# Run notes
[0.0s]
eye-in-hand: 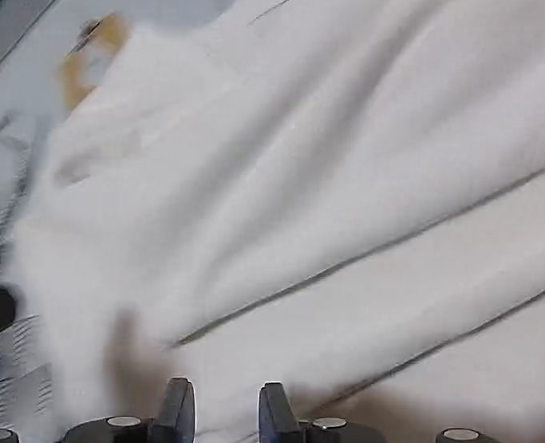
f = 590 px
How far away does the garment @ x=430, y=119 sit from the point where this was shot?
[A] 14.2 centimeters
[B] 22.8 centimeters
[B]

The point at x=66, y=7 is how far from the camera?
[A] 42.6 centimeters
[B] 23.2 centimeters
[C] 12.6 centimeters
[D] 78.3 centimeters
[A]

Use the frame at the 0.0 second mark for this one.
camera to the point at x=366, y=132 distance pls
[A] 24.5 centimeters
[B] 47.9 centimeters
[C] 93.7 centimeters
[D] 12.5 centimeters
[A]

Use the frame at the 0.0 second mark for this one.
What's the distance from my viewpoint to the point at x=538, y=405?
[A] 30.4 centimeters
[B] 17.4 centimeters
[B]

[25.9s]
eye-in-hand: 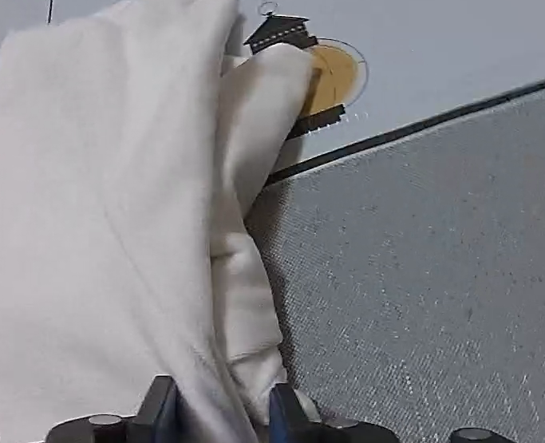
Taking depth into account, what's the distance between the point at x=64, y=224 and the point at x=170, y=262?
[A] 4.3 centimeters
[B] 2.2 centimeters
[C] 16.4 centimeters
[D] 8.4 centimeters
[A]

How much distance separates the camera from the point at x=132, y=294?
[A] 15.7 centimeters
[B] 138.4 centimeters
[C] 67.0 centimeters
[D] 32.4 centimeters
[A]

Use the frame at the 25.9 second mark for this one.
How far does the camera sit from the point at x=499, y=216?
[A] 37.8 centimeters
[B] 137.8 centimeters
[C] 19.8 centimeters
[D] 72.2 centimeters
[C]

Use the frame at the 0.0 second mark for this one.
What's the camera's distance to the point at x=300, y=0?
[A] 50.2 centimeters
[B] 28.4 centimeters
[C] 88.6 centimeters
[B]

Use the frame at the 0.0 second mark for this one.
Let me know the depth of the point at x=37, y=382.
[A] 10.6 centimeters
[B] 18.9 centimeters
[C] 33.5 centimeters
[C]

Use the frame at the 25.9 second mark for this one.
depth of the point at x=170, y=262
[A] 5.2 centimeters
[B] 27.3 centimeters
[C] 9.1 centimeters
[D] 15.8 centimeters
[D]

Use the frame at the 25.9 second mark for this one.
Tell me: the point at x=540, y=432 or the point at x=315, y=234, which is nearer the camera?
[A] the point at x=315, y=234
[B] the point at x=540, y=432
[B]

